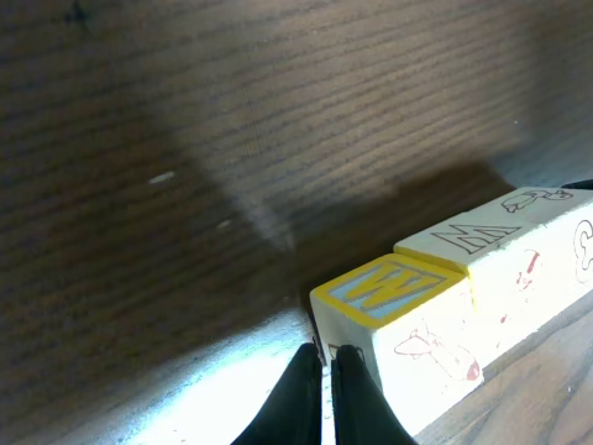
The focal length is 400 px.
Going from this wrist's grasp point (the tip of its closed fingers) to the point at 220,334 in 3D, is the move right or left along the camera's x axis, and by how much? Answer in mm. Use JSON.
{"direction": "left", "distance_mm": 26}

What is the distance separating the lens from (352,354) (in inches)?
3.33

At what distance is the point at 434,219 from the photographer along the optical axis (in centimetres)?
12.6

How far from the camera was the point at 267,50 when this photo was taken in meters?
0.098

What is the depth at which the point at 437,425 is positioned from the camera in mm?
140

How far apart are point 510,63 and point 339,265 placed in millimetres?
91

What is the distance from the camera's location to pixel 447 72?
4.73 inches

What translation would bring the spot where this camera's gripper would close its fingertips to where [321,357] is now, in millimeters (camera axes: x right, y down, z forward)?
(1, 5, 20)

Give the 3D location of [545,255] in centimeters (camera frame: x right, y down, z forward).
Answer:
(6.7, 0.9, 10.3)

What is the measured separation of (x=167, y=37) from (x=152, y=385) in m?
0.080

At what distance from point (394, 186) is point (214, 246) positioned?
0.055m

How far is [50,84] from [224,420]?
0.290ft

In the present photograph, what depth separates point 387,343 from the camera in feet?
0.271

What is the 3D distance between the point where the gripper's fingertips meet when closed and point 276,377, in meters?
0.022

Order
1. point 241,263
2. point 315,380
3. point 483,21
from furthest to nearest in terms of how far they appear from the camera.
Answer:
point 483,21 → point 241,263 → point 315,380

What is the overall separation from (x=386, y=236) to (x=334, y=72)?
49mm

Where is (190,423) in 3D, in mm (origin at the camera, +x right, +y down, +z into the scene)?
(-27, 51, 104)

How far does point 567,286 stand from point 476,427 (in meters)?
0.073

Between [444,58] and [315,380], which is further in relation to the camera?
[444,58]

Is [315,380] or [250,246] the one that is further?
[250,246]

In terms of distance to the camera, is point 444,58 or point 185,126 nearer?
point 185,126

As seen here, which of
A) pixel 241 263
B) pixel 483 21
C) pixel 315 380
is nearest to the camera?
pixel 315 380

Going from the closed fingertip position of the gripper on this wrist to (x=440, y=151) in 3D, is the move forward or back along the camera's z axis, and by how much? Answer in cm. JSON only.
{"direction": "forward", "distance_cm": 2.8}

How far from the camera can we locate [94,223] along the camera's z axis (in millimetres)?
89

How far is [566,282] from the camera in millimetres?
108

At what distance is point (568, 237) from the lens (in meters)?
0.107

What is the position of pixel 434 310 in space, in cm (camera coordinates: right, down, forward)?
(3.1, 2.0, 8.7)
